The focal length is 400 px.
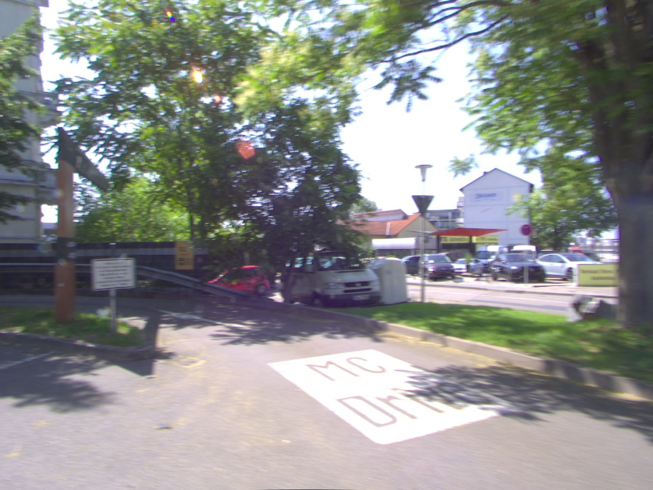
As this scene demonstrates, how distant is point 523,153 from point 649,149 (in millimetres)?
5273

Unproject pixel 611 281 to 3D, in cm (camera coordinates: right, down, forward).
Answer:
(1419, 177, 2079)

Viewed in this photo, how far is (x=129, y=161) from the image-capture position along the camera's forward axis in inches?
547

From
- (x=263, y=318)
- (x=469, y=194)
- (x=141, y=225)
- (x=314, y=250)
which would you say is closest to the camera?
(x=263, y=318)

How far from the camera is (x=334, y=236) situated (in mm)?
10626

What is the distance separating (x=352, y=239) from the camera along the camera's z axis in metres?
10.8

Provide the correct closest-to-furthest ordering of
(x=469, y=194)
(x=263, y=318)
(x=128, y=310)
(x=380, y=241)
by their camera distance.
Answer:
1. (x=263, y=318)
2. (x=128, y=310)
3. (x=380, y=241)
4. (x=469, y=194)

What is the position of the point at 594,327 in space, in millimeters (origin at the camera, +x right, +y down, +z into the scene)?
(4091, 1218, 6341)

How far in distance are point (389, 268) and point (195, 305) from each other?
21.7ft

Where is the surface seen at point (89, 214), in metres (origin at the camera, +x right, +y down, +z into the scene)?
(-10.68, -1.32, 17.54)

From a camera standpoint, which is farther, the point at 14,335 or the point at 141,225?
the point at 141,225

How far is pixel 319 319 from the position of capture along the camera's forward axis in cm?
835

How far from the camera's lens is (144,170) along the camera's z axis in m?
14.0

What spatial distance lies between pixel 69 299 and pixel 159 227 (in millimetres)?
12575

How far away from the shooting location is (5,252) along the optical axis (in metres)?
11.8

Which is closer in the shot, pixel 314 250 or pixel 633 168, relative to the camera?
pixel 633 168

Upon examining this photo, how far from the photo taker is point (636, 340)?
5.44 metres

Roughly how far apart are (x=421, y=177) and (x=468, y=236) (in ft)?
112

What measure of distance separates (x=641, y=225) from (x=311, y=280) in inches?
310

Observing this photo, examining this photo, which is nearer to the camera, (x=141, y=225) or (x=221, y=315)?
(x=221, y=315)

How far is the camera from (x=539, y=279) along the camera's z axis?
23368 mm

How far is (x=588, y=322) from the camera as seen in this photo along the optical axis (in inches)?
277

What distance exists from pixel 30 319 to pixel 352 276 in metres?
7.42
